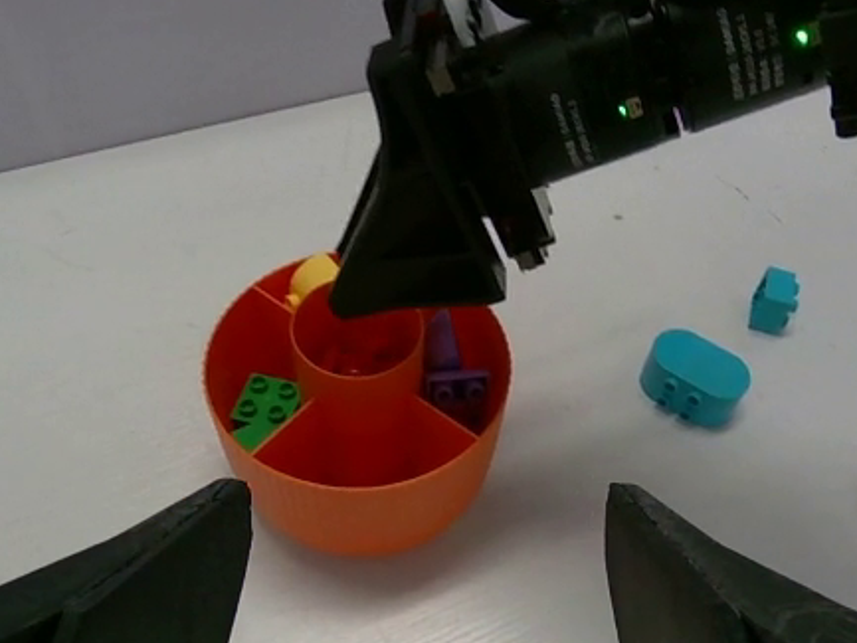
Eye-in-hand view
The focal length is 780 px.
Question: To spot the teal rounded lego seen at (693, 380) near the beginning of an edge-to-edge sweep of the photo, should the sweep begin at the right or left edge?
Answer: right

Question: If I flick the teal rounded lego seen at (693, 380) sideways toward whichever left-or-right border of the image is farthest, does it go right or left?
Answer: left

